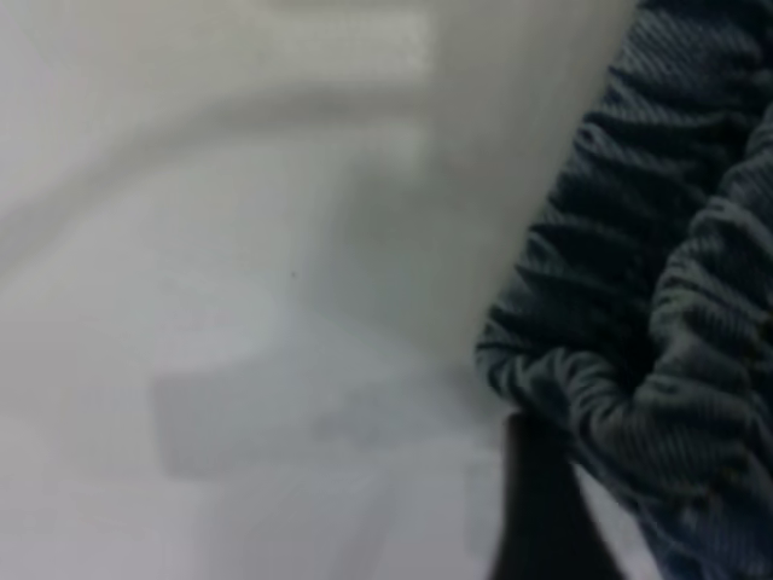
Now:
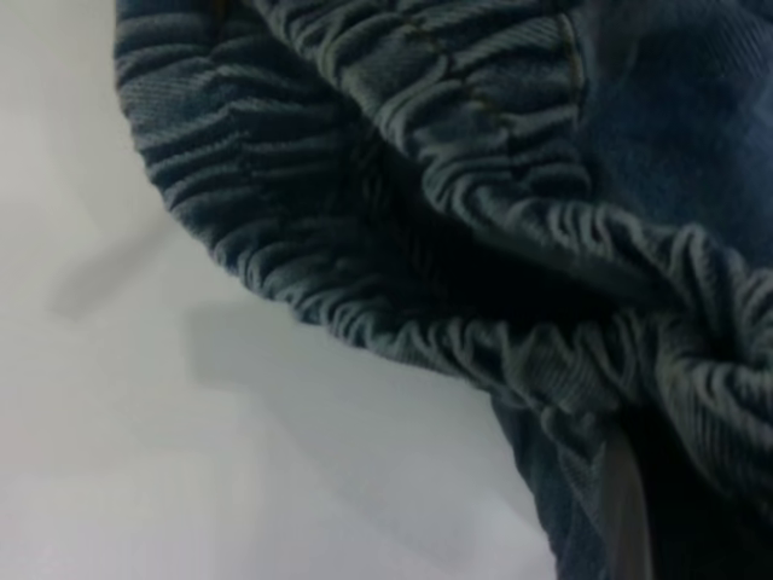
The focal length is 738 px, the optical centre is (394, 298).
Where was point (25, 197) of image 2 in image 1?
out of view
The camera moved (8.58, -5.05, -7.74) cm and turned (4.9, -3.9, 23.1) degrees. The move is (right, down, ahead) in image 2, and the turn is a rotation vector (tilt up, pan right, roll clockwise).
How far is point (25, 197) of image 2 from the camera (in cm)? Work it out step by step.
Same point in image 1: out of view, so can't triangulate
Depth by eye ≈ 26.5 cm
